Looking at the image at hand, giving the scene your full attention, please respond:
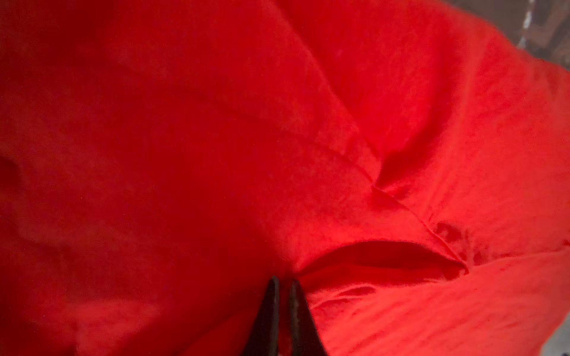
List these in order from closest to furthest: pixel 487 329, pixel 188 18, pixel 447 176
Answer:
pixel 188 18 → pixel 447 176 → pixel 487 329

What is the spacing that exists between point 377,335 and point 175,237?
15.7cm

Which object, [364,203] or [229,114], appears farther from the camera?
[364,203]

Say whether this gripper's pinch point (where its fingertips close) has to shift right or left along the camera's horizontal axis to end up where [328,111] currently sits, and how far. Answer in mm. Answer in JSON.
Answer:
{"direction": "right", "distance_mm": 17}

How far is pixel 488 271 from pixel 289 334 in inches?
6.92

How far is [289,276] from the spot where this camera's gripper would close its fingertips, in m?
0.007

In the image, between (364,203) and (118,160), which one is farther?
(364,203)

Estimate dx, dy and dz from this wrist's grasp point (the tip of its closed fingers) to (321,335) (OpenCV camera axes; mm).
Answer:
(24, 41, 30)

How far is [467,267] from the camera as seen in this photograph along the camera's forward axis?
13.1 centimetres

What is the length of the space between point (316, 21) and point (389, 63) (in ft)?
0.098

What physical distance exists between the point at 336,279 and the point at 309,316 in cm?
3.6

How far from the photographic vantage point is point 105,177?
62 millimetres

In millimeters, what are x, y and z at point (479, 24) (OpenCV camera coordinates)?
(72, -53, 74)

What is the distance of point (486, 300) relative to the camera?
183mm

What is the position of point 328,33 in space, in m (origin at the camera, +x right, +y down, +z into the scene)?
(0.014, -0.043, 0.064)

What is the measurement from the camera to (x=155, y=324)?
86 mm

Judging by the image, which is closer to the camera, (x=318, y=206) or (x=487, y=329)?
(x=318, y=206)

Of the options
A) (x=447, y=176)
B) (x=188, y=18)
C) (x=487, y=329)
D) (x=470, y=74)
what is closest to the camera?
(x=188, y=18)

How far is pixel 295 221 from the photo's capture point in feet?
0.278

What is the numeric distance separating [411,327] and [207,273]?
16.9 cm

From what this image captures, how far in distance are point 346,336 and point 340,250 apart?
0.244 feet

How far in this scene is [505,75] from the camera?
0.086 meters

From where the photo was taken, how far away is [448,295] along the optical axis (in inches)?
6.08

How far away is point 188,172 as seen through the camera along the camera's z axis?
0.068m

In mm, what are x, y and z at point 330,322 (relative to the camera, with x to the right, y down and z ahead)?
(28, 82, 121)

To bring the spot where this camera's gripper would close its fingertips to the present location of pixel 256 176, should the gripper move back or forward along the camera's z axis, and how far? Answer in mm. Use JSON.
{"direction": "back", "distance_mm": 20}

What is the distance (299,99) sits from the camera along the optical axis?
68 mm
